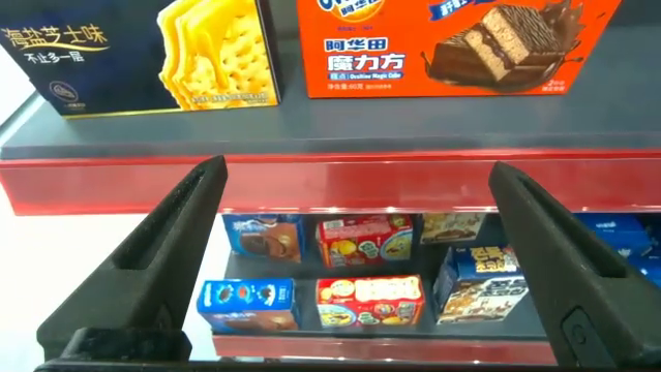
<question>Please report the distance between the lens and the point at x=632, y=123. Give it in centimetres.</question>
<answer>About 19.3 centimeters</answer>
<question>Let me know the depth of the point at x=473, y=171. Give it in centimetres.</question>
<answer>About 19.0 centimeters</answer>
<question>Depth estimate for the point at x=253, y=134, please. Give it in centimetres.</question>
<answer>About 20.6 centimeters</answer>
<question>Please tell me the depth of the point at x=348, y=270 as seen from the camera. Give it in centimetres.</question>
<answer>About 54.9 centimeters</answer>
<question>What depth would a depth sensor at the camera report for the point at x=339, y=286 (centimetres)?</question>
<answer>About 45.2 centimeters</answer>
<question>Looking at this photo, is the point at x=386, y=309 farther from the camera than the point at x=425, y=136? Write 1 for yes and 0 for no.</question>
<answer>1</answer>
